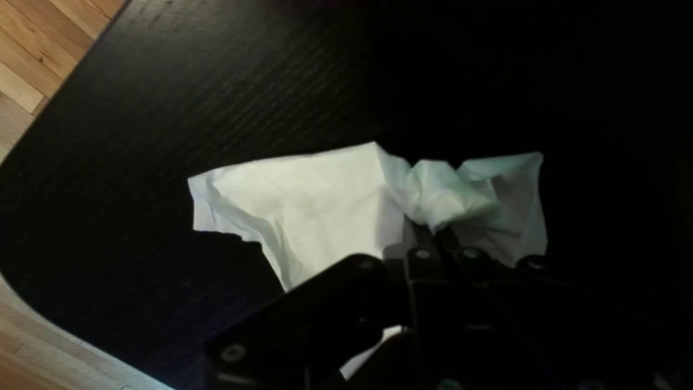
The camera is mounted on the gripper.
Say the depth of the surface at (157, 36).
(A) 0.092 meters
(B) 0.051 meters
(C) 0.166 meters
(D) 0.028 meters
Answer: (C) 0.166 meters
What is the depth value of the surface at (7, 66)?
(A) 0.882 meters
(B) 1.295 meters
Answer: (A) 0.882 meters
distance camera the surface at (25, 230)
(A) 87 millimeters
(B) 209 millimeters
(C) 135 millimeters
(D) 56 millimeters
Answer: (B) 209 millimeters
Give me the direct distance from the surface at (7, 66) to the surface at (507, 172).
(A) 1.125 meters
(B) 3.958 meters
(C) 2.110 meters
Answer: (A) 1.125 meters
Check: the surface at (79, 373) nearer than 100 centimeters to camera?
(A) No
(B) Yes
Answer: (A) No
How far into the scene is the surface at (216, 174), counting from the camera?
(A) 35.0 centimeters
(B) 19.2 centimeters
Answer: (B) 19.2 centimeters
